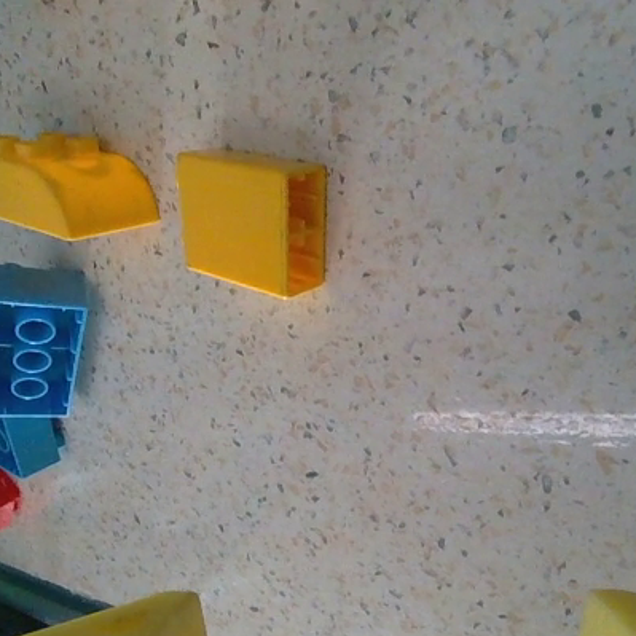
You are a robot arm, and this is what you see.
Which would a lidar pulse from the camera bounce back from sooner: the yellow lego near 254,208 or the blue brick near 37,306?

the yellow lego

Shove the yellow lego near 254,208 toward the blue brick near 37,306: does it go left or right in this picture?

left

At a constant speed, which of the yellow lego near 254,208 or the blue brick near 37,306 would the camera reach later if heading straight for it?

the blue brick

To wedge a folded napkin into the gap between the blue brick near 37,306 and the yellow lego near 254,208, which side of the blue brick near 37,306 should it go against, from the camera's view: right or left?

right

